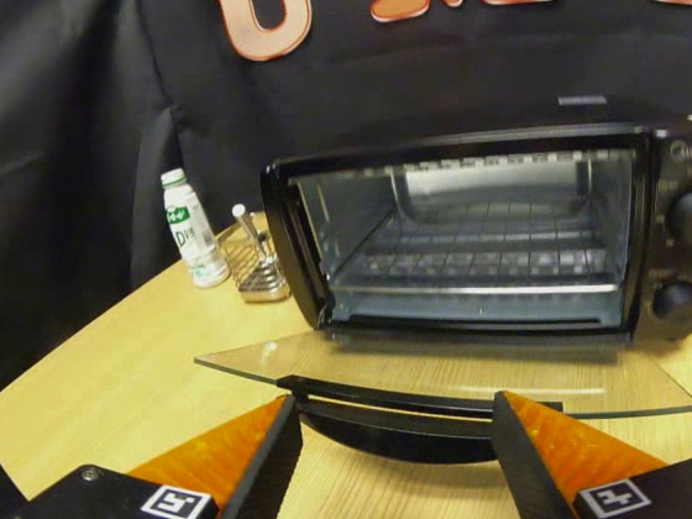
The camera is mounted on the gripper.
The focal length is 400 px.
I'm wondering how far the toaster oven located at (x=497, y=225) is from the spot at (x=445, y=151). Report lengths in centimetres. ~19.2 centimetres
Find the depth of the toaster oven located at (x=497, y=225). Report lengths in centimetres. ~39.2 centimetres
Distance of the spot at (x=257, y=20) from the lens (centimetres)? ~69.1 centimetres
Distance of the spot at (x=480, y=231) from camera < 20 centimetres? no
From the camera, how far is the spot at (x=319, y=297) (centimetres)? ~34.7 centimetres
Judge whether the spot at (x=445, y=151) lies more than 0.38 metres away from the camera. no
